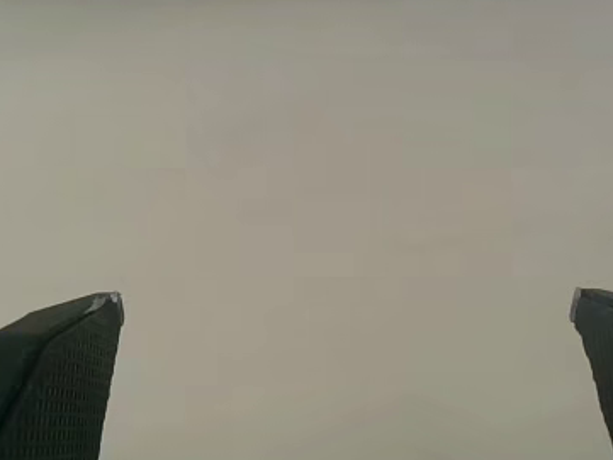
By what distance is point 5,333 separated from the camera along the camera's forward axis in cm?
7.6

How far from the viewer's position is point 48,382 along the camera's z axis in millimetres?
73

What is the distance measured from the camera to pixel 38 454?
70 mm

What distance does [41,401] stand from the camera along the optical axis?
7.1 centimetres

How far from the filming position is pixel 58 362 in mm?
76
